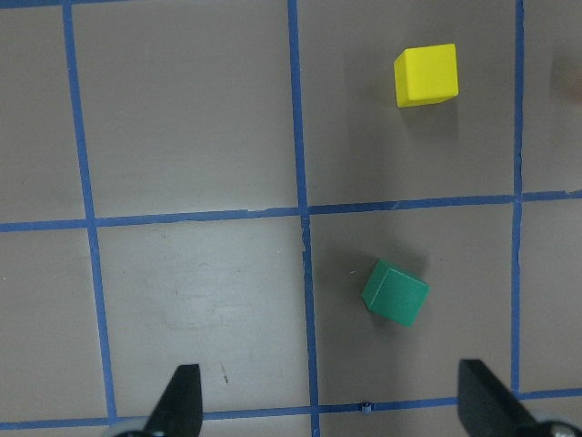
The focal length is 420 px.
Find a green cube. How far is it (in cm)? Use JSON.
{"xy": [395, 295], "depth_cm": 43.7}
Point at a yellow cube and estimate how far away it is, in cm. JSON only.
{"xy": [425, 70], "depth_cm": 41.3}
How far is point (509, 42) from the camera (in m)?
0.456
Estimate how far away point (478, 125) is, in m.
0.466
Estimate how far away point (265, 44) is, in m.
0.453
